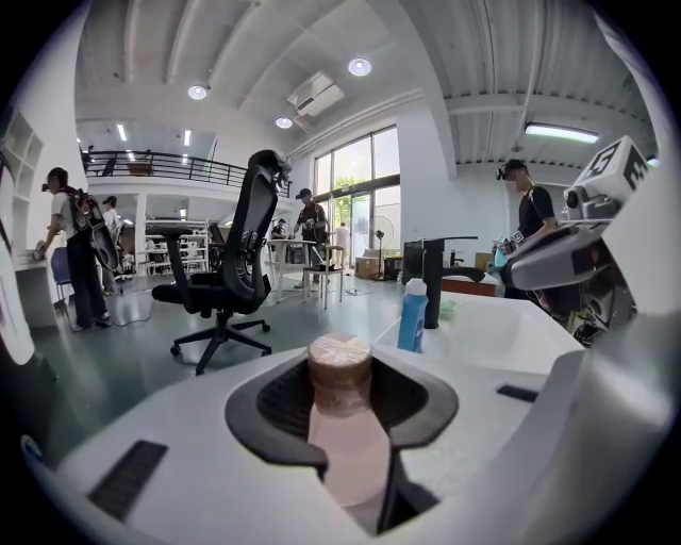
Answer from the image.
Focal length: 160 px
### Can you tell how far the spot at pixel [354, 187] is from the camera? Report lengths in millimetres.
Its depth is about 4860 mm.

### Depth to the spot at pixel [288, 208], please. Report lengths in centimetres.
Somewhere near 619.7 cm.

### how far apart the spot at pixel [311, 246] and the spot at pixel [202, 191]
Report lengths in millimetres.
Estimated: 4541 mm.

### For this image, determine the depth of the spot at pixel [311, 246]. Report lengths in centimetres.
212.2 cm.

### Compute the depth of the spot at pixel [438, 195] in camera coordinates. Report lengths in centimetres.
Its depth is about 320.0 cm.

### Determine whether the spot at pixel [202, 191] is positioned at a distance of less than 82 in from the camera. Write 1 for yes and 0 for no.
0

